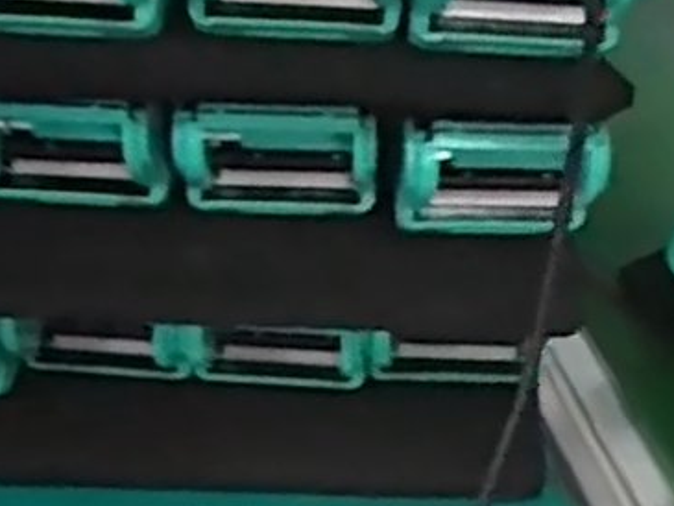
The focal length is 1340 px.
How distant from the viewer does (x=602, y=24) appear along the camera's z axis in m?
0.481

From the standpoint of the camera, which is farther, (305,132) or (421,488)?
(421,488)

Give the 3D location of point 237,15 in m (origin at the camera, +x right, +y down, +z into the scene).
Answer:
(-0.036, -0.086, 0.488)

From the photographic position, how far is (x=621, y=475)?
57.8 cm

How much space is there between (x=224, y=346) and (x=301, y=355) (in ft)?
0.112

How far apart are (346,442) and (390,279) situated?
3.65 inches

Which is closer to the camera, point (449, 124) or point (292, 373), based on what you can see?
point (449, 124)

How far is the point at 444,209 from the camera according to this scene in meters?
0.541

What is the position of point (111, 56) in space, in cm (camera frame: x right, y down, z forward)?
(-8.3, -7.2, 50.2)

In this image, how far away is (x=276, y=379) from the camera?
23.57 inches

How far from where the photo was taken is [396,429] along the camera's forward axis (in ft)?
1.946

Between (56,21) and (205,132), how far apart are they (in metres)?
0.069

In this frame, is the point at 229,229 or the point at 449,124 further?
the point at 229,229

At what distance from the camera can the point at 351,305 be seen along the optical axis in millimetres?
519

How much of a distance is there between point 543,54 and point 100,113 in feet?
0.547

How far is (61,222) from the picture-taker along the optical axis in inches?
22.13

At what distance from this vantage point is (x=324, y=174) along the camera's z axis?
21.54 inches

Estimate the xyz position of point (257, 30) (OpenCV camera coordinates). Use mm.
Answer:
(-29, -81, 490)

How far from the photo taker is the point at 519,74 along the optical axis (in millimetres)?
490

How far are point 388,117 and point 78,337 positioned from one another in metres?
0.181

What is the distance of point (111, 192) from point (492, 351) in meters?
0.177
